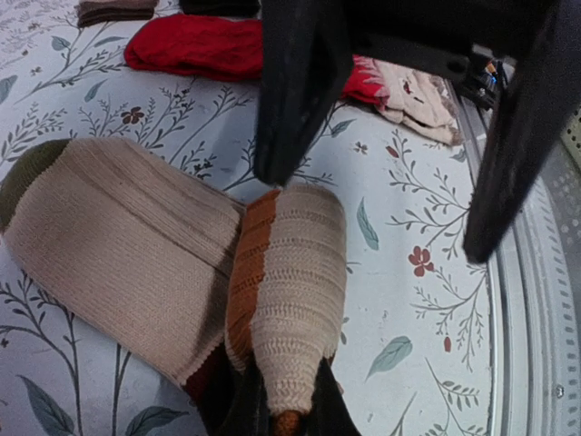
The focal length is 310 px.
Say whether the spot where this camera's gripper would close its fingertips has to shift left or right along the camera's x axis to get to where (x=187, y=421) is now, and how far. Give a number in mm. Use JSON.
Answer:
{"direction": "left", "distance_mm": 39}

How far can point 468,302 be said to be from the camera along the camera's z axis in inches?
6.20

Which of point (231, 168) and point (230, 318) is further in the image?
point (231, 168)

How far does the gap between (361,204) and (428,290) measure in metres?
0.061

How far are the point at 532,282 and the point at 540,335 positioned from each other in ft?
0.137

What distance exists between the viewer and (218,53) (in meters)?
0.186

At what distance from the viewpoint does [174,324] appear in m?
0.107

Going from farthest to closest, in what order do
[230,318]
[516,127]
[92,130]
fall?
[92,130]
[230,318]
[516,127]

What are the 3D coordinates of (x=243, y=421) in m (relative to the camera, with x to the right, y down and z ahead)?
(-0.010, 0.048, 0.060)

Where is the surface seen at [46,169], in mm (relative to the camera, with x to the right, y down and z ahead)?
(-106, -19, 107)

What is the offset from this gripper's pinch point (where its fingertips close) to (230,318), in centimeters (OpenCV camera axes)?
(-1.9, -1.8, 0.2)

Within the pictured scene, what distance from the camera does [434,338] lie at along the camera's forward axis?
0.141 meters

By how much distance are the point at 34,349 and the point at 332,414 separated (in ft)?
0.386

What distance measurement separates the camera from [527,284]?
0.180 m

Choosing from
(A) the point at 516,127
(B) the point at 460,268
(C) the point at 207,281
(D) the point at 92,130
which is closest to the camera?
(A) the point at 516,127

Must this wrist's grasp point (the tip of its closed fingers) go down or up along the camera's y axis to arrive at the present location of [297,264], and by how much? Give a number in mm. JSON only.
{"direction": "up", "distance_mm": 36}

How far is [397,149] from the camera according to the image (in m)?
0.205

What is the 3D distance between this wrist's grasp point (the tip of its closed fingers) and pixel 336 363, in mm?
38

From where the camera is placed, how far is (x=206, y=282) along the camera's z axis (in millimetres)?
118

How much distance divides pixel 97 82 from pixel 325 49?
154 millimetres

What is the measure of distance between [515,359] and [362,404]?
0.117 m

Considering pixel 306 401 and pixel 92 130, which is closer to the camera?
pixel 306 401

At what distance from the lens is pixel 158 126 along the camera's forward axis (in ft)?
0.523

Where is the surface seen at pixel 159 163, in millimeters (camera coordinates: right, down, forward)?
(-59, -23, 133)

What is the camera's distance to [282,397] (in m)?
0.065

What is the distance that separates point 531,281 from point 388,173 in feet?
0.474

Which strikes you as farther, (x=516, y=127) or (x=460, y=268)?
(x=460, y=268)
